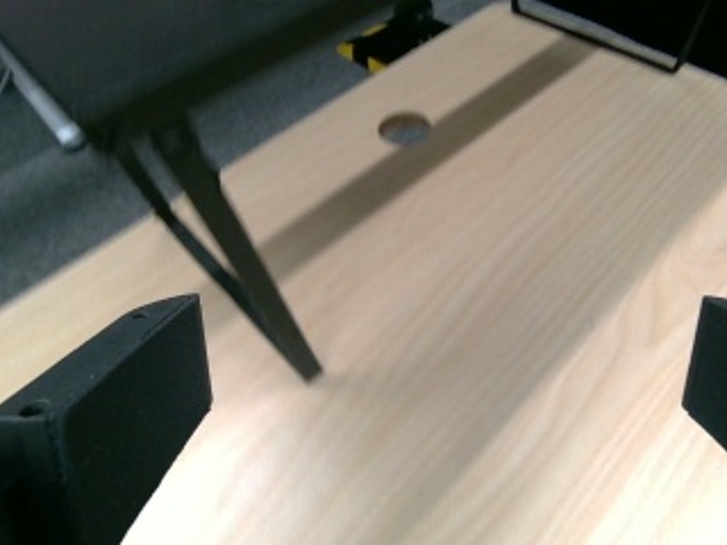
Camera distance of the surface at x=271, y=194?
20.5 inches.

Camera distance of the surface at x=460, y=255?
17.5 inches.

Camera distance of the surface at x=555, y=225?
17.8 inches.

